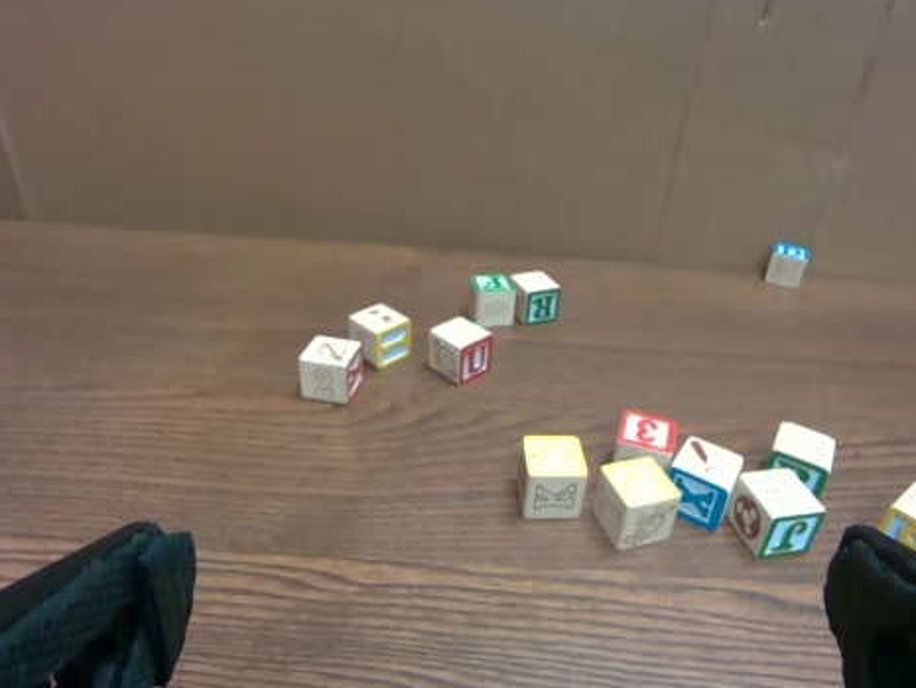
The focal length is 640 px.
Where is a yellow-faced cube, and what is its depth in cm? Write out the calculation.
Location: (552, 470)
Edge pixels: (553, 436), (553, 517)
Size in the image = 517 - 436 = 81 px
Physical size ≈ 4.1 cm
Distance from the camera = focal length * physical size / size in the image = 640 * 4.1 / 81 = 32.4 cm
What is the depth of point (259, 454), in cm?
35.6
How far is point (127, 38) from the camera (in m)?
0.580
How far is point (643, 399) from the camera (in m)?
0.426
